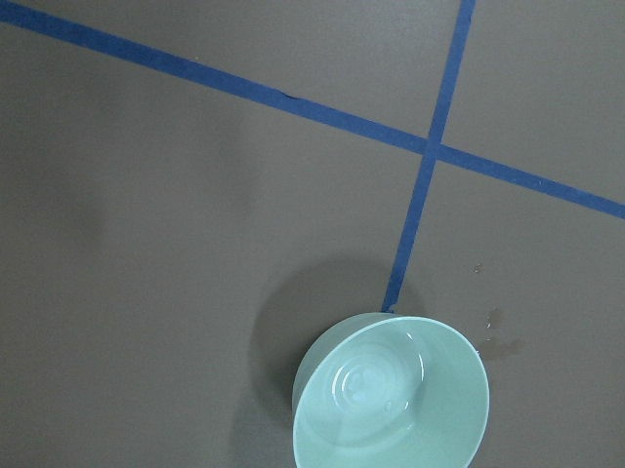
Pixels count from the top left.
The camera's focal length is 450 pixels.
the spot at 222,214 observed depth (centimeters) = 25.1
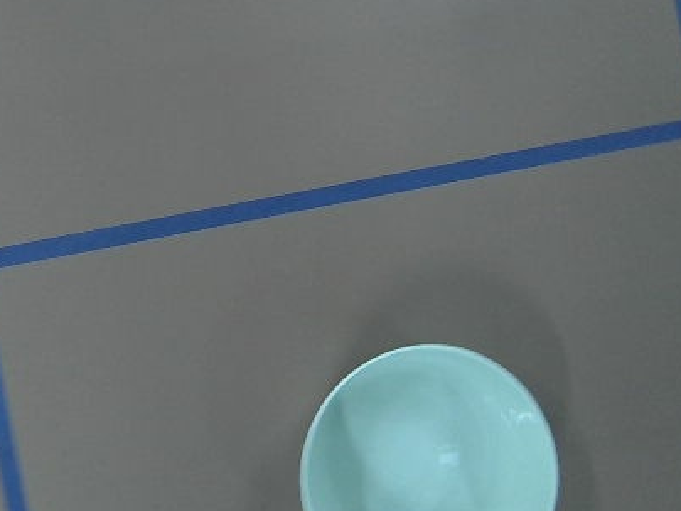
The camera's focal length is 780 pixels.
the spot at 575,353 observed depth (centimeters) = 43.1
